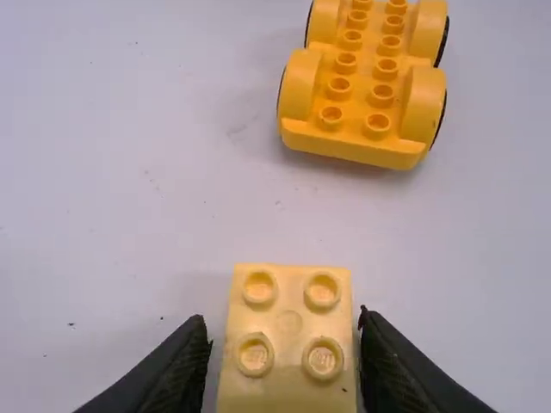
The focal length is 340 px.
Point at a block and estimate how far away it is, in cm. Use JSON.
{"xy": [289, 361], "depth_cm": 8.1}
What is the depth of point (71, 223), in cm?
12.5
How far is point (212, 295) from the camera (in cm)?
11.0
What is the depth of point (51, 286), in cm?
11.2
